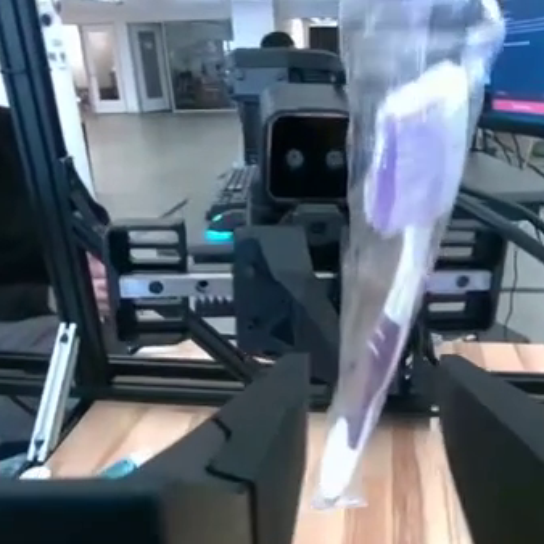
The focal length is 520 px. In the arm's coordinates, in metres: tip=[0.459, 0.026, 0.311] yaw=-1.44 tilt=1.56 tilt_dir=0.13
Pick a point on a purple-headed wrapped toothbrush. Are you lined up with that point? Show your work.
Purple-headed wrapped toothbrush: pixel (396, 235)
Going straight down, the gripper lands at: (374, 372)
Offset right in the picture ≈ 0.004 m
Offset up in the picture ≈ -0.001 m
Picture right, in the arm's axes = (cos(yaw), sin(yaw)) = (cos(-1.44), sin(-1.44)) = (0.130, -0.991)
Picture up, in the arm's axes = (-sin(yaw), cos(yaw)) = (0.991, 0.130)
Move = offset right · picture right + offset up · picture up = 0.004 · (0.130, -0.991) + (-0.001) · (0.991, 0.130) = (0.000, -0.004) m
Goal = tip + move = (0.459, 0.026) + (0.000, -0.004) = (0.459, 0.022) m
Distance to move = √(0.000² + (-0.004)²) = 0.004 m
Lined up (within 0.02 m)? 0.004 < 0.02, so yes
